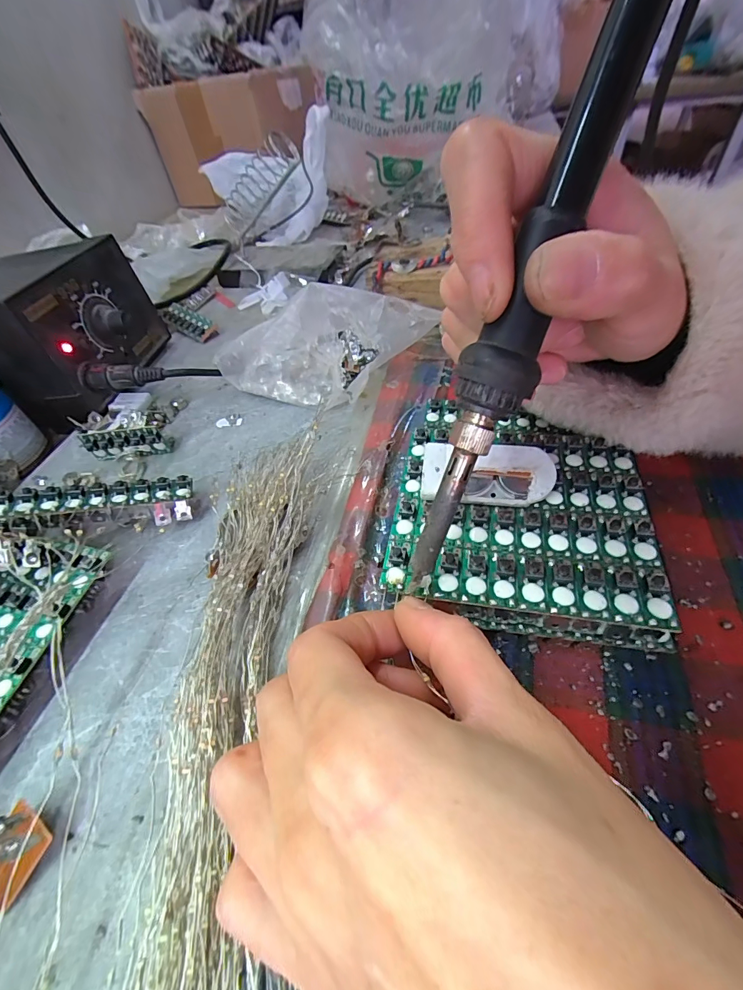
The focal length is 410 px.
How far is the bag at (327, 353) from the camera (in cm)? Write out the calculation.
Opposite edges: (217, 364), (439, 313)
Actual size ≈ 15.0 cm
Apparent size = √((439 − 217)² + (364 − 313)²) = 228 px
Depth = focal length × actual size / apparent size = 410 × 15.0 / 228 = 27.0 cm
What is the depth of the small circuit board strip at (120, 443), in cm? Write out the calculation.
Opposite edges: (82, 445), (174, 440)
Actual size ≈ 5.5 cm
Apparent size = √((174 − 82)² + (445 − 440)²) = 92 px
Depth = focal length × actual size / apparent size = 410 × 5.5 / 92 = 24.5 cm
